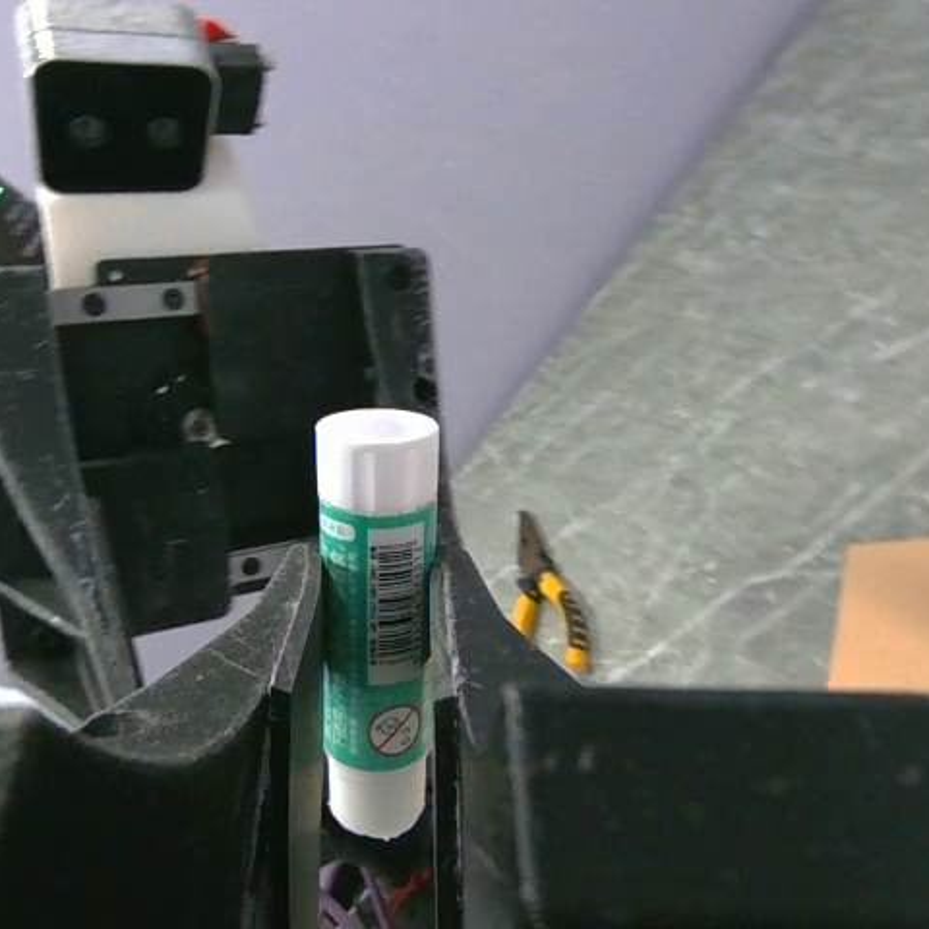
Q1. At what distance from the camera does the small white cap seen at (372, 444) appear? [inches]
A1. 5.0 in

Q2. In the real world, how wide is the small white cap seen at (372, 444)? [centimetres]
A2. 1.9 cm

